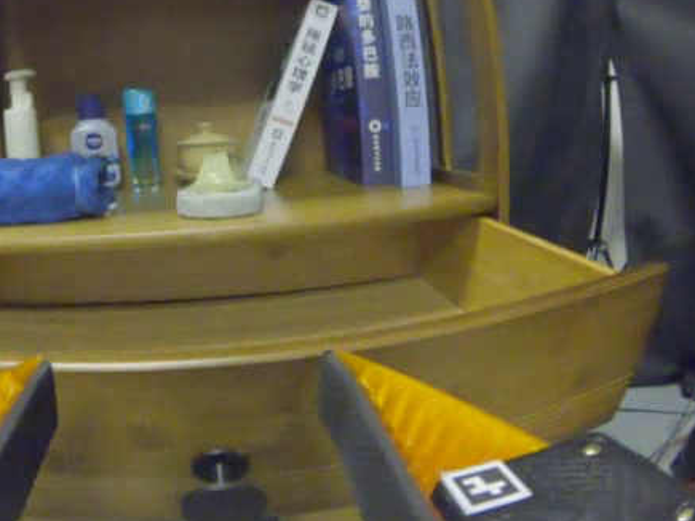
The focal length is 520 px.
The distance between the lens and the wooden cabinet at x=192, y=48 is 25.4 in.
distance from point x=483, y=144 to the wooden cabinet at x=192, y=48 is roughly 17.3 in
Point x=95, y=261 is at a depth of 17.1 in.
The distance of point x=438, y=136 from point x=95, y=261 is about 14.9 in.
